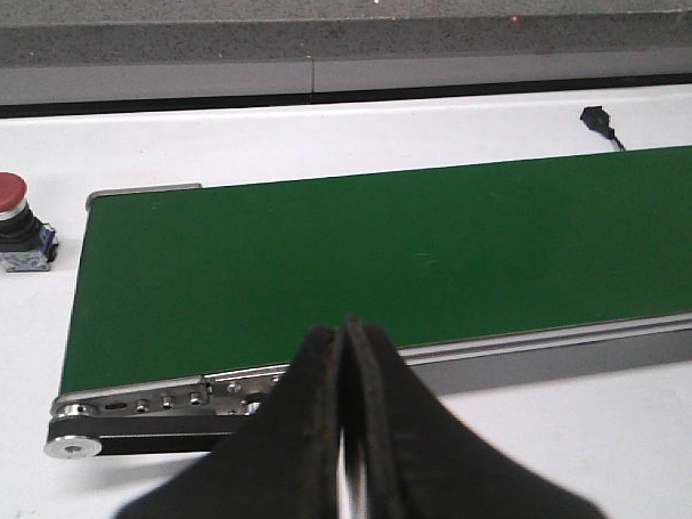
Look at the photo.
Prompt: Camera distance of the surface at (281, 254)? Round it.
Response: 37 cm

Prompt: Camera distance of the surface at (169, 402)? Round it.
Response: 31 cm

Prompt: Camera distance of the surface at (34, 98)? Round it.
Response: 54 cm

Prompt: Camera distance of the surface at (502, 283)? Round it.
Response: 36 cm

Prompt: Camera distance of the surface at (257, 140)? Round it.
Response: 54 cm

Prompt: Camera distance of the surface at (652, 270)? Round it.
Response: 37 cm

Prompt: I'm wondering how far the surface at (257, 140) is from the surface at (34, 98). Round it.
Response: 22 cm

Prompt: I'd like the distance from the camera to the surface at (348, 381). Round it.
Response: 11 cm

